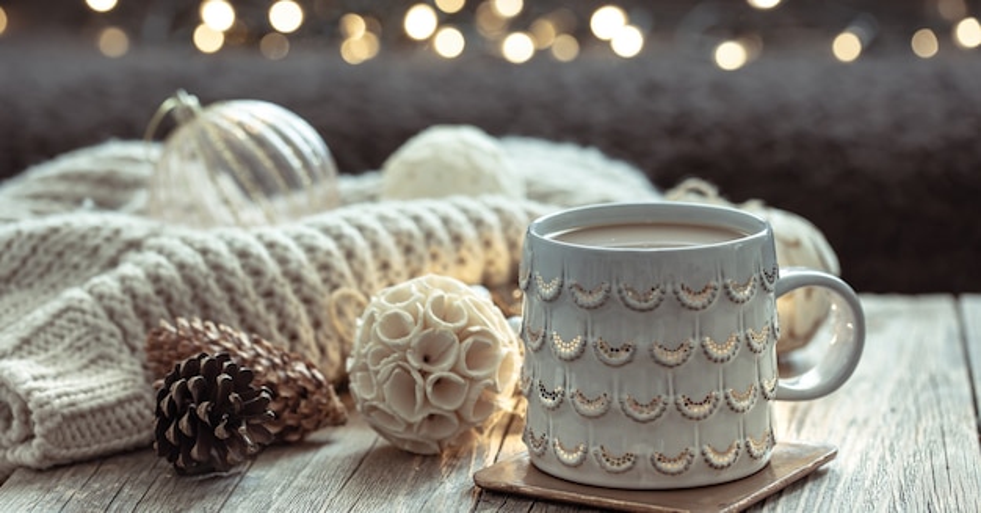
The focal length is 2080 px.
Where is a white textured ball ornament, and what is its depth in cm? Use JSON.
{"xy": [431, 363], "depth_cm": 86.8}
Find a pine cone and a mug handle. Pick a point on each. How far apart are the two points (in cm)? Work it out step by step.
Pine cone: pixel (268, 367), depth ≈ 88.0 cm
Mug handle: pixel (840, 336), depth ≈ 84.9 cm
Gap across the image ≈ 23.8 cm
Depth gap = 88.0 − 84.9 = 3.1 cm
Straight-line distance = √(gap across the image² + depth gap²) = √(23.8² + 3.1²) = 24.0 cm
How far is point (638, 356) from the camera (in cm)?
78.7
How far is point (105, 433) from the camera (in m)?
0.868
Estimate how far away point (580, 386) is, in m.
0.798
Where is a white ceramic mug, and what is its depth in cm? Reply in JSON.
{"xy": [663, 344], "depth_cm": 78.6}
